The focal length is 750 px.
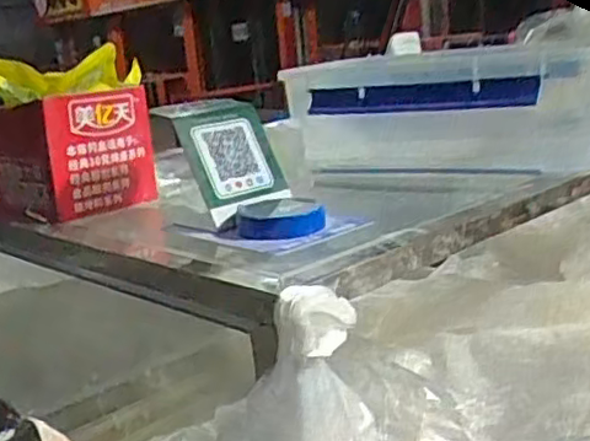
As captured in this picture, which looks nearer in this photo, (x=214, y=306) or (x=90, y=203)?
(x=214, y=306)

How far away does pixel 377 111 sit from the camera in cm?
79.2

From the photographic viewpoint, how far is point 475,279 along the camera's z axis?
124.0 cm

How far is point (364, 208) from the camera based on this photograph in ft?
2.640

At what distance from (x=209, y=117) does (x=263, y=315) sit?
10.37 inches

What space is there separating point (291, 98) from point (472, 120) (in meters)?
0.219

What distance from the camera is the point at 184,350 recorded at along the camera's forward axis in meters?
1.274

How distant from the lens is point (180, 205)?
0.850 metres

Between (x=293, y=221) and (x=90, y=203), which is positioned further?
(x=90, y=203)

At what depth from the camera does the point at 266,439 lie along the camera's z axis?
1.638 feet

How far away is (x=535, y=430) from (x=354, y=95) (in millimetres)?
542

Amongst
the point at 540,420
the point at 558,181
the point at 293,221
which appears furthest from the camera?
the point at 540,420

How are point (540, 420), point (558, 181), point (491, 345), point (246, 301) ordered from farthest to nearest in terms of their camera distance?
1. point (491, 345)
2. point (540, 420)
3. point (558, 181)
4. point (246, 301)

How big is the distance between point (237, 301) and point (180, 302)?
77 millimetres

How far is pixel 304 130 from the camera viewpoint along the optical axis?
31.60 inches

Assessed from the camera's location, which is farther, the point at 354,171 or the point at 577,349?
the point at 577,349

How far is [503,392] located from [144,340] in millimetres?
588

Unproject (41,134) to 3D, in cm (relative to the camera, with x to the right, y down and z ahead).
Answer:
(-26.1, -8.8, 76.4)

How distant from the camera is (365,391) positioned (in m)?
0.762

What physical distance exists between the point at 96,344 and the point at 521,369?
68.4cm

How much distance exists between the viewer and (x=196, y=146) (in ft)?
2.214

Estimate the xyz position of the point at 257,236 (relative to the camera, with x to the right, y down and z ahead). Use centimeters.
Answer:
(-3.1, 1.3, 62.6)

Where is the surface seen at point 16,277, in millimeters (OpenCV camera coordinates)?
(-395, 80, 1047)
